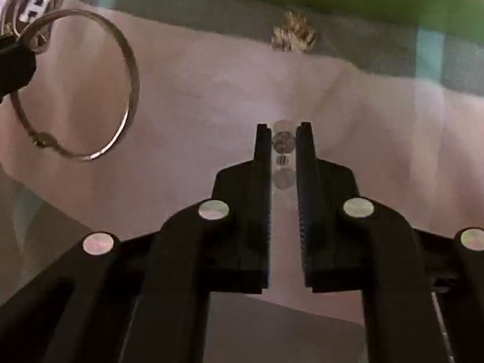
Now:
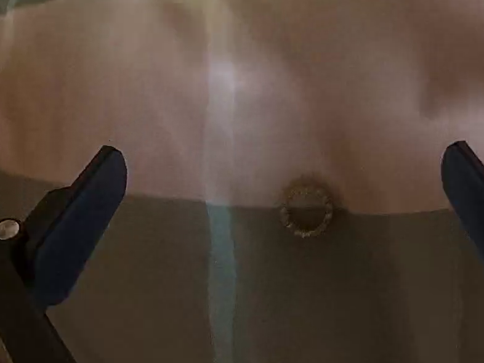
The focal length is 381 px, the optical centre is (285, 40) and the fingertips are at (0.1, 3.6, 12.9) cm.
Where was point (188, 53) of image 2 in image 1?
[386, 185]
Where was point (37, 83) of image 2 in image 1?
[143, 127]
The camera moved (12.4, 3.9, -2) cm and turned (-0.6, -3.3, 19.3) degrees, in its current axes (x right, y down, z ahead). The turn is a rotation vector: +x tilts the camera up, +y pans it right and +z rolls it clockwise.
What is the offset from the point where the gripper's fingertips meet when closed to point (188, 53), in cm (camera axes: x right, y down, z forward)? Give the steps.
In image 1: (386, 185)
Lens distortion: significant, but it mostly cancels in the depth
With the camera's turn undone = (386, 185) rotated by (0.6, 3.3, -19.3) degrees = (452, 138)
Shift in x = 452 - 188 = 264 px
Pixels from centre = 452 - 285 = 167 px
Depth = (focal length * move right - pixels from centre * move ahead) / shift = (381 * 12.4 - 167 * (-2)) / 264 = (4724.4 - (-334)) / 264 = 5058.4 / 264 = 19.2 cm
Right of the camera = (x - centre x) * depth / focal length = (188 - 285) * 19.2 / 381 = -4.9 cm
Down from the camera = (y - centre y) * depth / focal length = (53 - 40) * 19.2 / 381 = 0.7 cm
Offset = (right, down, depth) - fingertips = (-4.9, 0.7, 19.2) - (0.1, 3.6, 12.9) = (-5.0, -2.9, 6.3) cm
Between the fingers? no
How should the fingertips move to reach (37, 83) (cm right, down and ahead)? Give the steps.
In image 1: (143, 127)
Lens distortion: too large to triangulate
Depth ~ 21.8 cm
Right of the camera ~ -16.8 cm
Down from the camera ~ 2.9 cm
Offset = (right, down, depth) - fingertips = (-16.8, 2.9, 21.8) - (0.1, 3.6, 12.9) = (-16.9, -0.7, 8.9) cm
Between the fingers? no
